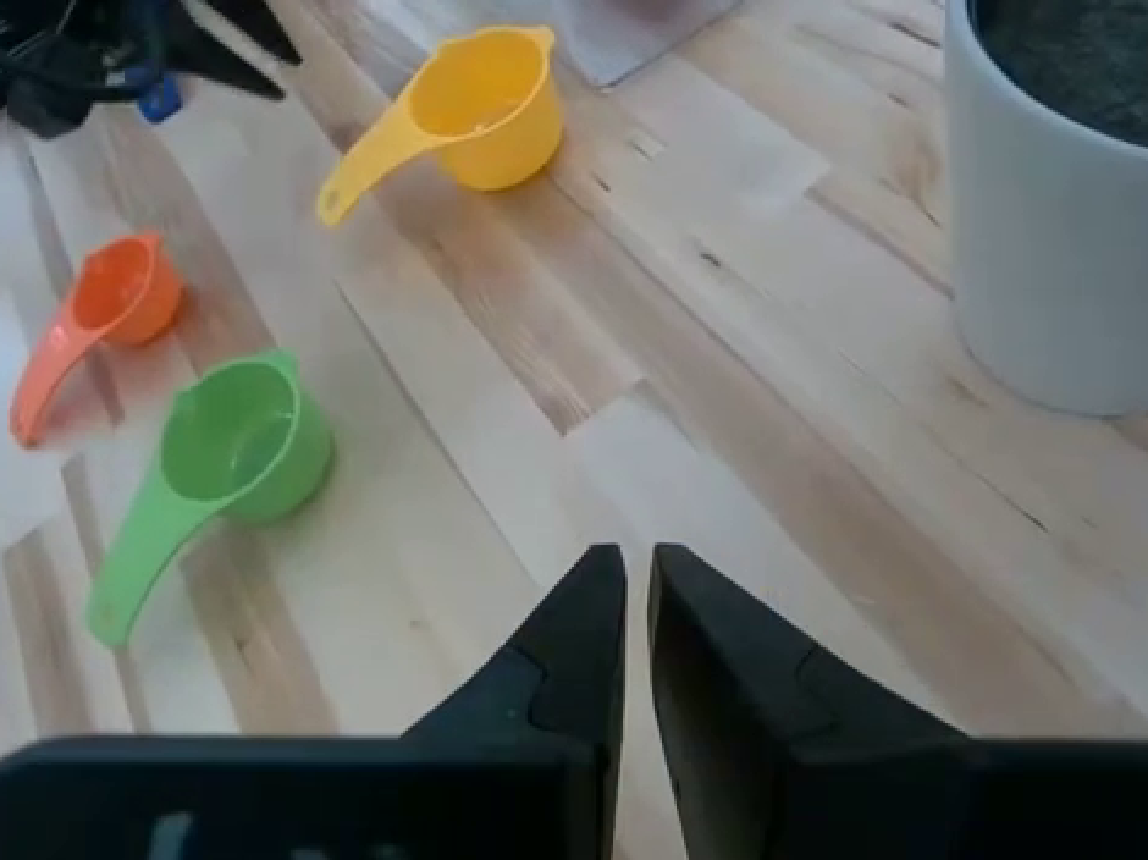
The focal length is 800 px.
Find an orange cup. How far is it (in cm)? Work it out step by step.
Position in the image: (123, 301)
Endpoints: (18, 385), (167, 258)
Span in the image = sqrt((167 - 18)**2 + (385 - 258)**2) = 196 px
Real span ~ 11.0 cm
Distance = focal length * real span / span in the image = 800 * 11.0 / 196 = 44.9 cm
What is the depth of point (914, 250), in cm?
33.2
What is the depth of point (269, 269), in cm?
44.7
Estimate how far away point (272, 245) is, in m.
0.46
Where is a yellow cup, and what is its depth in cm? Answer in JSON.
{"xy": [509, 142], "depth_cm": 38.6}
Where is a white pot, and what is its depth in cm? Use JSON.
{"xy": [1144, 257], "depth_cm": 19.4}
